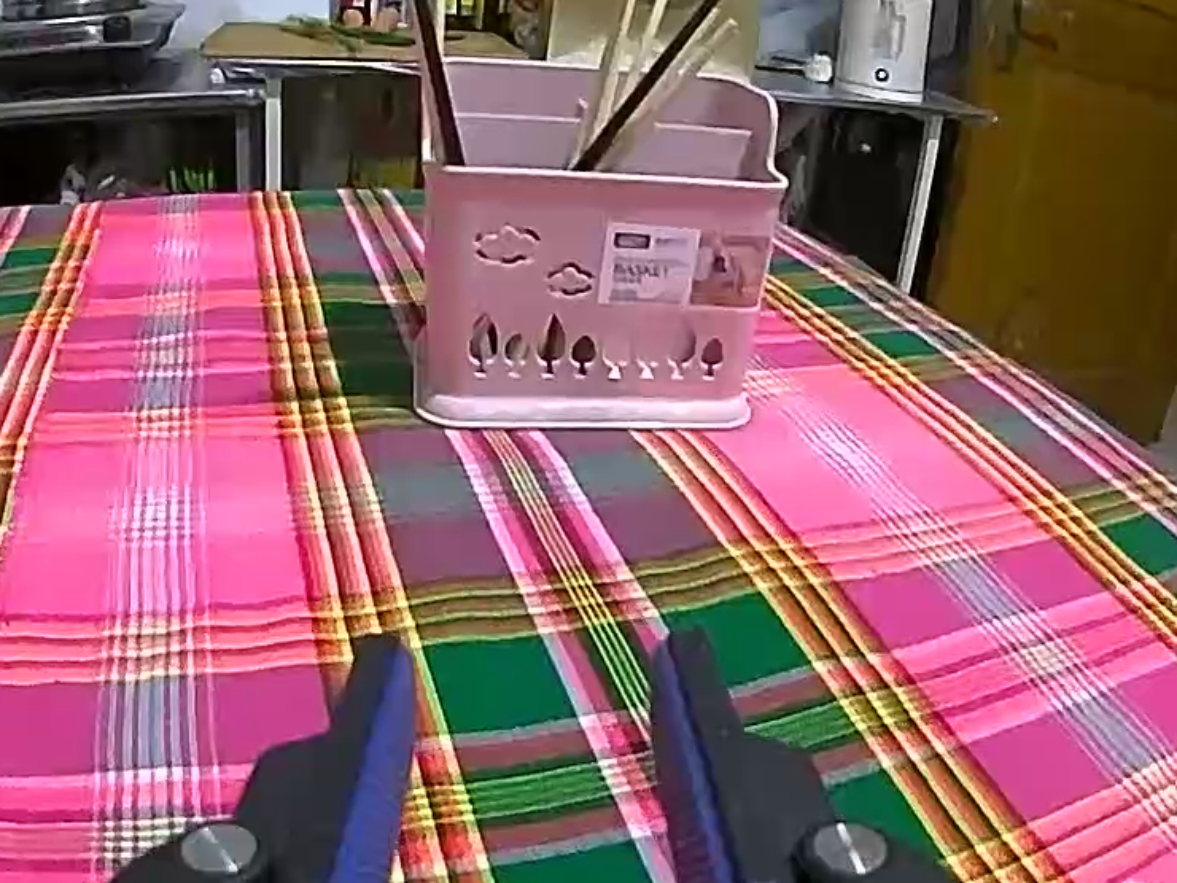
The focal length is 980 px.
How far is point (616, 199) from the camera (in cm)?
37.1
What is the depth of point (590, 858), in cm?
21.9
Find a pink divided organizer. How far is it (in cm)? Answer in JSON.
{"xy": [581, 296], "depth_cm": 39.1}
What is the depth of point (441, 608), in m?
0.300
